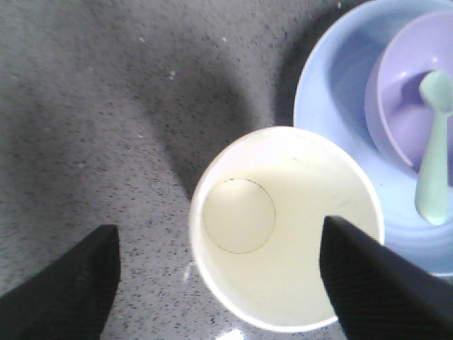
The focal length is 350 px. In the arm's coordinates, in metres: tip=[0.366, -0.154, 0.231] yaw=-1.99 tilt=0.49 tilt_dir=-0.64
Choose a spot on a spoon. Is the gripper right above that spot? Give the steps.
Spoon: pixel (436, 88)
Where the gripper would land: (207, 229)
Error right in the picture ~ 0.200 m
Error up in the picture ~ 0.104 m
Picture right, in the arm's axes = (cos(yaw), sin(yaw)) = (cos(-1.99), sin(-1.99)) = (-0.407, -0.913)
Picture up, in the arm's axes = (-sin(yaw), cos(yaw)) = (0.913, -0.407)
Move = error right * picture right + error up * picture up = 0.200 * (-0.407, -0.913) + 0.104 * (0.913, -0.407) = (0.014, -0.225) m
Target = tip + move = (0.366, -0.154) + (0.014, -0.225) = (0.380, -0.379) m
Distance to move = sqrt(0.014**2 + (-0.225)**2) = 0.225 m
Lined up (within 0.02 m)? 0.225 >= 0.02, so no
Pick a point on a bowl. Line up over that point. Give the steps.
Bowl: pixel (263, 198)
Where the gripper would land: (207, 229)
Error right in the picture ~ 0.056 m
Error up in the picture ~ 0.012 m
Picture right, in the arm's axes = (cos(yaw), sin(yaw)) = (cos(-1.99), sin(-1.99)) = (-0.407, -0.913)
Picture up, in the arm's axes = (-sin(yaw), cos(yaw)) = (0.913, -0.407)
Move = error right * picture right + error up * picture up = 0.056 * (-0.407, -0.913) + 0.012 * (0.913, -0.407) = (-0.012, -0.056) m
Target = tip + move = (0.366, -0.154) + (-0.012, -0.056) = (0.354, -0.210) m
Distance to move = sqrt((-0.012)**2 + (-0.056)**2) = 0.057 m
Lined up to begin with (within 0.02 m)? 0.057 >= 0.02, so no
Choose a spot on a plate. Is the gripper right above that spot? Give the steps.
Plate: pixel (329, 102)
Where the gripper would land: (207, 229)
Error right in the picture ~ 0.109 m
Error up in the picture ~ 0.090 m
Picture right, in the arm's axes = (cos(yaw), sin(yaw)) = (cos(-1.99), sin(-1.99)) = (-0.407, -0.913)
Picture up, in the arm's axes = (-sin(yaw), cos(yaw)) = (0.913, -0.407)
Move = error right * picture right + error up * picture up = 0.109 * (-0.407, -0.913) + 0.090 * (0.913, -0.407) = (0.038, -0.136) m
Target = tip + move = (0.366, -0.154) + (0.038, -0.136) = (0.404, -0.290) m
Distance to move = sqrt(0.038**2 + (-0.136)**2) = 0.141 m
Lined up (within 0.02 m)? 0.141 >= 0.02, so no
